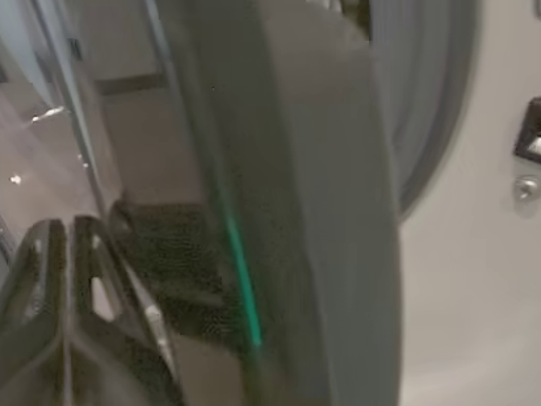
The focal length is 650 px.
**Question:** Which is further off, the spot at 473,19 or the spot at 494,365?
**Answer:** the spot at 494,365

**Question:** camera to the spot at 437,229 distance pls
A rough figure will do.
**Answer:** 11 inches

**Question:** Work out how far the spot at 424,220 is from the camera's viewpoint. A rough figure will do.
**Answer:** 11 inches

